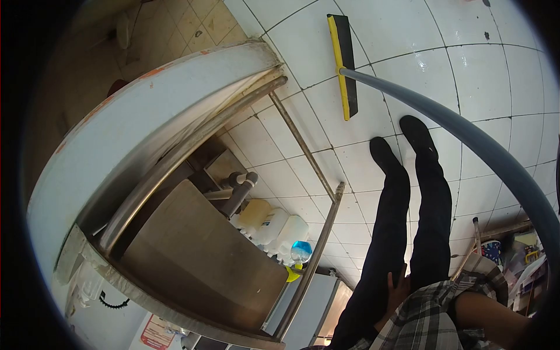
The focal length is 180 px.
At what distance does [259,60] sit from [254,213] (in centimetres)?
113.0

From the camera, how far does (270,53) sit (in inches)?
22.63

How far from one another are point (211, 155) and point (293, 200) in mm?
675

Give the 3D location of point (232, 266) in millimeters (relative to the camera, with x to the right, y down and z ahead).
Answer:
(-185, 263, 431)

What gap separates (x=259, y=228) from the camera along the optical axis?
51.09 inches

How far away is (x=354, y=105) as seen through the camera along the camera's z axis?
2.000 ft

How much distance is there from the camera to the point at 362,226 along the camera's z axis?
1297 millimetres

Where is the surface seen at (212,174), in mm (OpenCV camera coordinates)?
(-542, 2, 1054)

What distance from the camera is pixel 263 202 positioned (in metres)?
1.428

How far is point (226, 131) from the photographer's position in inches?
41.15

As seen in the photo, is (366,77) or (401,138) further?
(401,138)

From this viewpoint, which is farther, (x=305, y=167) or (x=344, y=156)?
(x=305, y=167)

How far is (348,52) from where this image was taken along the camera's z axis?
0.493 m

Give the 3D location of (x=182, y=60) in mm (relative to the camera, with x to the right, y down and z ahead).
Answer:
(-303, -297, 326)

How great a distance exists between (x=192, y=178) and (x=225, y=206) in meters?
0.796

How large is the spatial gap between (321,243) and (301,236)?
65.4cm

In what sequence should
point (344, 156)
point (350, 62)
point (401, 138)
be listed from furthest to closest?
1. point (344, 156)
2. point (401, 138)
3. point (350, 62)

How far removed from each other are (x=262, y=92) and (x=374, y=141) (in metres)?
0.483

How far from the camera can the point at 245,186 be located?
785 millimetres

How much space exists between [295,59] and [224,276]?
767 mm

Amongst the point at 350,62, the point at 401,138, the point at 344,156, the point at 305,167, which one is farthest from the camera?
the point at 305,167

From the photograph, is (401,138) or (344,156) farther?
(344,156)

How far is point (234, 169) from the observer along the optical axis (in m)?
1.206
